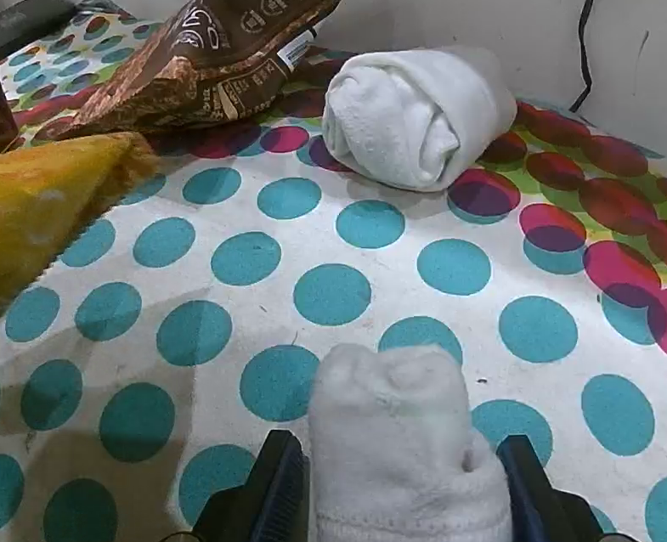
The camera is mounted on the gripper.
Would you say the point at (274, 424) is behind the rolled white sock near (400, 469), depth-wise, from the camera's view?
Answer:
Yes.
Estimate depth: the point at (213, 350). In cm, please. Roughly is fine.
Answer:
15 cm.
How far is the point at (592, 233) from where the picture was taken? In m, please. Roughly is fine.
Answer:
0.17 m.
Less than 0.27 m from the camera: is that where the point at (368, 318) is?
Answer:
Yes.
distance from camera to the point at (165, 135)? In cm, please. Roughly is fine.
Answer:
24 cm.
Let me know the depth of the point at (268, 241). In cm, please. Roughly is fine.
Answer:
18 cm.
